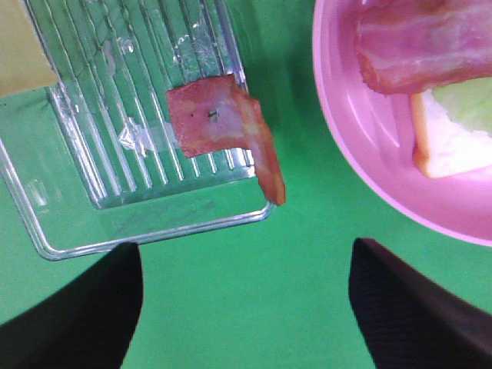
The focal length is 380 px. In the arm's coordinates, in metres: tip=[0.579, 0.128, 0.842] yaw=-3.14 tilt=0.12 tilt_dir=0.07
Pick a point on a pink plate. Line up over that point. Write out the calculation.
Pink plate: pixel (370, 123)
Where the gripper would land: (264, 152)
Gap right in the image ≈ 0.056 m
Gap up in the image ≈ 0.024 m
Image right, in the arm's axes = (cos(yaw), sin(yaw)) = (cos(-3.14), sin(-3.14)) = (-1.000, -0.002)
Image up, in the arm's axes = (-sin(yaw), cos(yaw)) = (0.002, -1.000)
Move = gap right * image right + gap up * image up = 0.056 * (-1.000, -0.002) + 0.024 * (0.002, -1.000) = (-0.056, -0.024) m
New position = tip + move = (0.579, 0.128) + (-0.056, -0.024) = (0.523, 0.104) m
Distance to move = sqrt((-0.056)^2 + (-0.024)^2) = 0.061 m
Already lined up (within 0.02 m)? 0.061 >= 0.02, so no
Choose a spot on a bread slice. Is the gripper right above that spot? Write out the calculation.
Bread slice: pixel (450, 147)
Where the gripper would land: (264, 152)
Gap right in the image ≈ 0.093 m
Gap up in the image ≈ 0.017 m
Image right, in the arm's axes = (cos(yaw), sin(yaw)) = (cos(-3.14), sin(-3.14)) = (-1.000, -0.002)
Image up, in the arm's axes = (-sin(yaw), cos(yaw)) = (0.002, -1.000)
Move = gap right * image right + gap up * image up = 0.093 * (-1.000, -0.002) + 0.017 * (0.002, -1.000) = (-0.093, -0.017) m
New position = tip + move = (0.579, 0.128) + (-0.093, -0.017) = (0.486, 0.111) m
Distance to move = sqrt((-0.093)^2 + (-0.017)^2) = 0.095 m
Lined up (within 0.02 m)? 0.095 >= 0.02, so no
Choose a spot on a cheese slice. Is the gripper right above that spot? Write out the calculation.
Cheese slice: pixel (26, 71)
Where the gripper would land: (264, 152)
Gap right in the image ≈ -0.132 m
Gap up in the image ≈ 0.043 m
Image right, in the arm's axes = (cos(yaw), sin(yaw)) = (cos(-3.14), sin(-3.14)) = (-1.000, -0.002)
Image up, in the arm's axes = (-sin(yaw), cos(yaw)) = (0.002, -1.000)
Move = gap right * image right + gap up * image up = -0.132 * (-1.000, -0.002) + 0.043 * (0.002, -1.000) = (0.132, -0.043) m
New position = tip + move = (0.579, 0.128) + (0.132, -0.043) = (0.711, 0.085) m
Distance to move = sqrt(0.132^2 + (-0.043)^2) = 0.139 m
Lined up (within 0.02 m)? 0.139 >= 0.02, so no
